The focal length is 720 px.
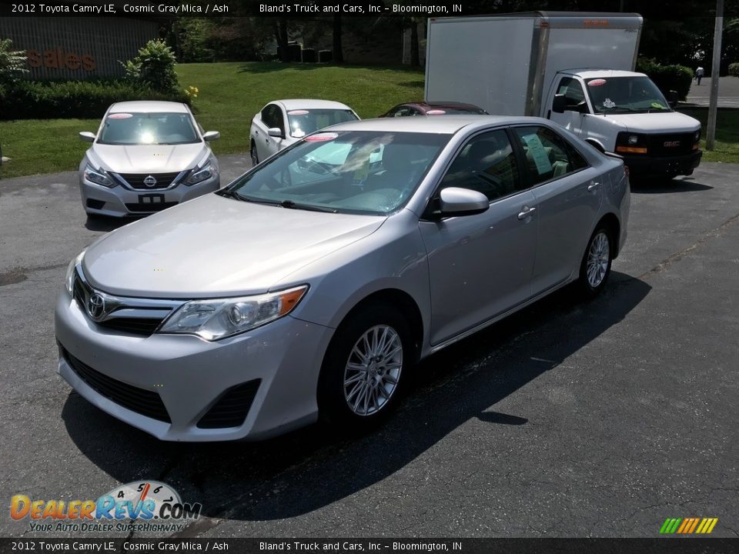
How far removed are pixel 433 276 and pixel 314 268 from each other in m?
0.90

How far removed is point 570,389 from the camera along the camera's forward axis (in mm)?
4441

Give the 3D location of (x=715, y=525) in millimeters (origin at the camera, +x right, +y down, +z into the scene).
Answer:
(1511, 1088, 3125)

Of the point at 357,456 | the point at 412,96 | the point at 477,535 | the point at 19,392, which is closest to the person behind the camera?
the point at 477,535

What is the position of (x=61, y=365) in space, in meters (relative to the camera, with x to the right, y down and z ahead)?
(-1.66, 0.48, 3.87)

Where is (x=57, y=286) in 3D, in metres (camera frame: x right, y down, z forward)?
(-2.85, 0.09, 6.53)

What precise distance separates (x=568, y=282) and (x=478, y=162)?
1.51 m

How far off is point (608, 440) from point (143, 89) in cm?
2193

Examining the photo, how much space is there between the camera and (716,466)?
3580 mm

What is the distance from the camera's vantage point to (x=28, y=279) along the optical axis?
6797mm

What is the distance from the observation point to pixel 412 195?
4227 millimetres

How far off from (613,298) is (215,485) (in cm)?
417

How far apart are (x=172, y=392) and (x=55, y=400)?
1.38 meters

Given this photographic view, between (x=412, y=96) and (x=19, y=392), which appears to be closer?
(x=19, y=392)

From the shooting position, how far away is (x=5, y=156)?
50.8ft

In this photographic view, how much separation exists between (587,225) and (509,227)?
128 cm

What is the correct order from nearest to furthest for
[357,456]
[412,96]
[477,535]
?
[477,535], [357,456], [412,96]

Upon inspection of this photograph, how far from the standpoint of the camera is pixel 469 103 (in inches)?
587

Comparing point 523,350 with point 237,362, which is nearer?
point 237,362

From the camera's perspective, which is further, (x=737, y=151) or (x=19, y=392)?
(x=737, y=151)

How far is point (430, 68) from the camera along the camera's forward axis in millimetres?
15883

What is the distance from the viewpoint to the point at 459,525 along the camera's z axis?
3.11m

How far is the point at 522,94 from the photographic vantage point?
1341cm
